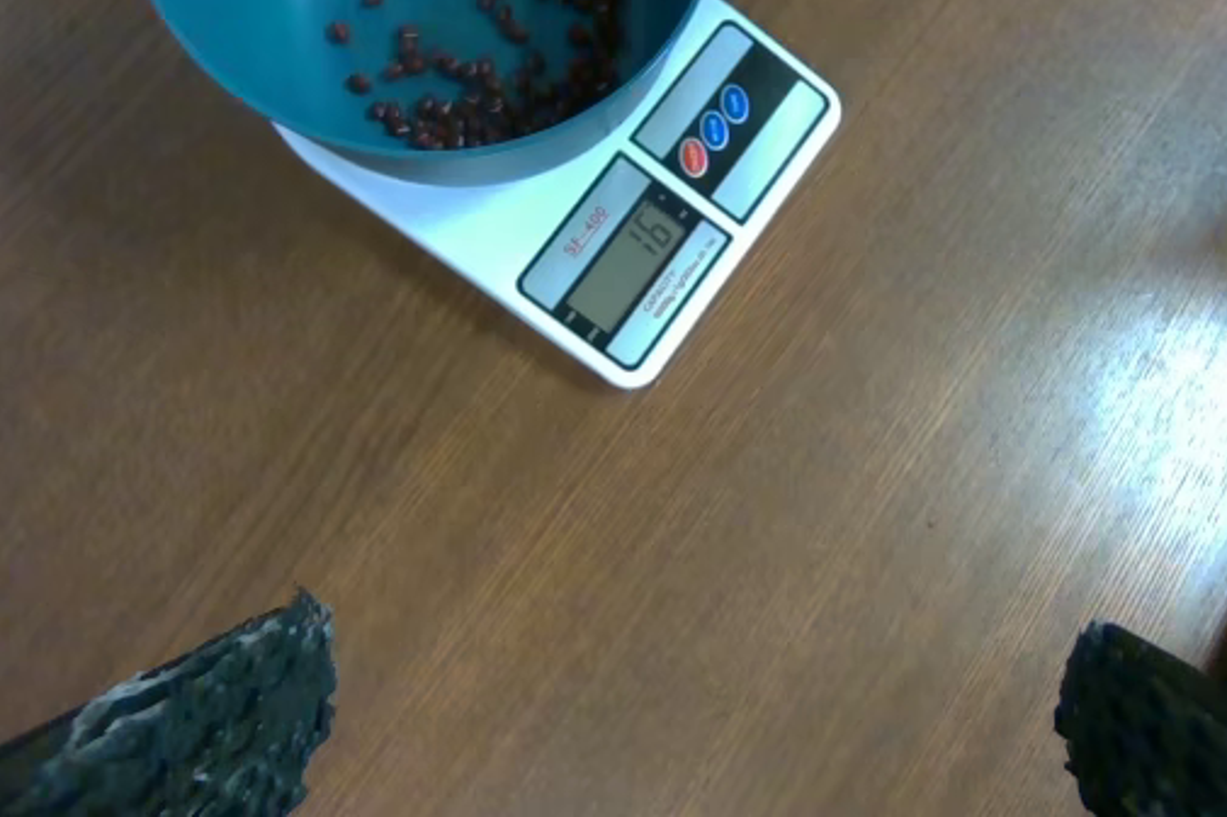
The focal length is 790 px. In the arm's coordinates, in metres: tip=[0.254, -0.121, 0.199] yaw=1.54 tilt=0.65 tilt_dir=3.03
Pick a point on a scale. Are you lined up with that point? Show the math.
Scale: pixel (603, 244)
Going straight down, the gripper lands at: (671, 572)
Error right in the picture: about -0.029 m
Error up in the picture: about 0.122 m
Picture right, in the arm's axes = (cos(yaw), sin(yaw)) = (cos(1.54), sin(1.54)) = (0.031, 1.000)
Picture up, in the arm's axes = (-sin(yaw), cos(yaw)) = (-1.000, 0.031)
Move = error right * picture right + error up * picture up = -0.029 * (0.031, 1.000) + 0.122 * (-1.000, 0.031) = (-0.123, -0.025) m
Target = tip + move = (0.254, -0.121) + (-0.123, -0.025) = (0.131, -0.146) m
Length of the move = sqrt((-0.123)^2 + (-0.025)^2) = 0.126 m
Lined up (within 0.02 m)? 0.126 >= 0.02, so no
